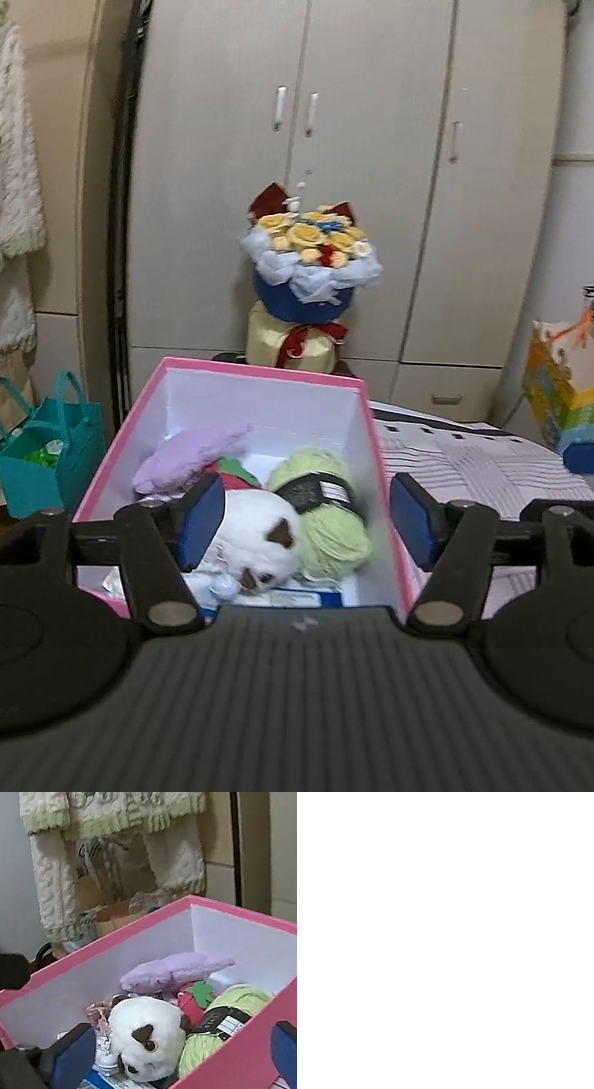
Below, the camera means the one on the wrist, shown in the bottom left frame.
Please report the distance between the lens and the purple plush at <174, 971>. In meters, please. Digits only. 0.444
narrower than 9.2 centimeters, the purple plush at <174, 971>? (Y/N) Y.
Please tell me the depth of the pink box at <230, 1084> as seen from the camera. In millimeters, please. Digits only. 295
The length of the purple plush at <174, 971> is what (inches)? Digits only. 5.3
